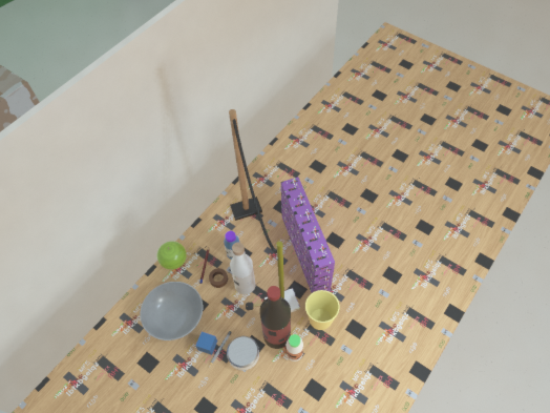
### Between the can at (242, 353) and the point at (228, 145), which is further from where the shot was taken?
The point at (228, 145)

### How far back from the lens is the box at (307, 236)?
~1.35 meters

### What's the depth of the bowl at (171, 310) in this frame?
~1.45 meters

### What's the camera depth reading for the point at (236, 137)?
~1.29 meters

